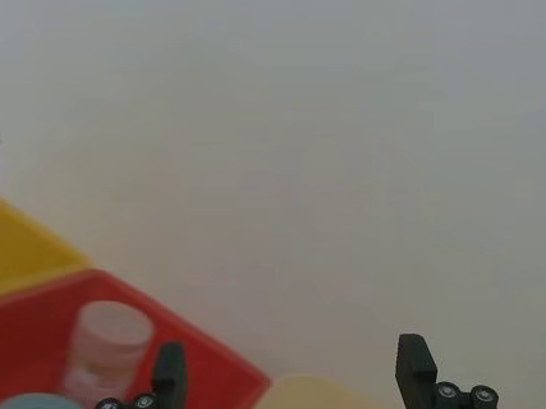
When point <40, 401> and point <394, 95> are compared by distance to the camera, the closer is point <40, 401>.
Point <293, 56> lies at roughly 0.424 m from the camera.
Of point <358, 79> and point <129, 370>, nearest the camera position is point <129, 370>.
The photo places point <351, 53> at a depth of 0.406 m.
